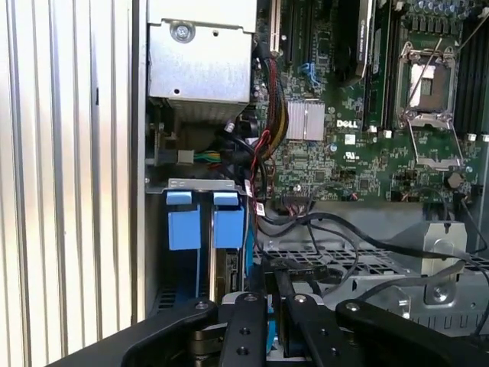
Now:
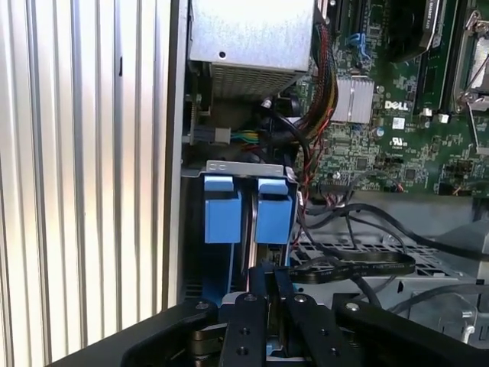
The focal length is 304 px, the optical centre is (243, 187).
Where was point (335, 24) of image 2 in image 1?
[287, 56]
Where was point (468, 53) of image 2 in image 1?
[405, 77]
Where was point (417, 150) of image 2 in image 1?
[368, 162]
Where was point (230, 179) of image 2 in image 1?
[189, 194]
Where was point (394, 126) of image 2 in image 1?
[346, 142]
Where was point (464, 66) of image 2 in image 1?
[402, 88]
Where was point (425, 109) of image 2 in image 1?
[371, 126]
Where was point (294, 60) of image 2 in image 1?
[237, 94]
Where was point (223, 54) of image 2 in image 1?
[177, 91]
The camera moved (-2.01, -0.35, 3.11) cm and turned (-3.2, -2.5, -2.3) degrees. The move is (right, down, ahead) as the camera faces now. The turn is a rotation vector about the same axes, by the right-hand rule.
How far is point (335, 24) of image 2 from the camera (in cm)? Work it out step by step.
Same point in image 1: (287, 56)
Lens distortion: small
Corrected for the turn = (287, 56) rotated by (3.2, 2.5, 2.3) degrees = (308, 36)
Shift in x = 308 - 335 = -27 px
Pixels from centre = 308 - 243 = 65 px
Depth = (focal length * move right - pixels from centre * move ahead) / shift = (304 * (-2.01) - 65 * 3.11) / (-27) = (-611.04 - 202.15) / (-27) = -813.19 / (-27) = 30.1 cm
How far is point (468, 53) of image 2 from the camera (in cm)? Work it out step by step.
Same point in image 1: (405, 77)
Lens distortion: small
Corrected for the turn = (405, 77) rotated by (3.2, 2.5, 2.3) degrees = (431, 62)
Shift in x = 431 - 468 = -37 px
Pixels from centre = 431 - 243 = 188 px
Depth = (focal length * move right - pixels from centre * move ahead) / shift = (304 * (-2.01) - 188 * 3.11) / (-37) = (-611.04 - 584.68) / (-37) = -1195.72 / (-37) = 32.3 cm
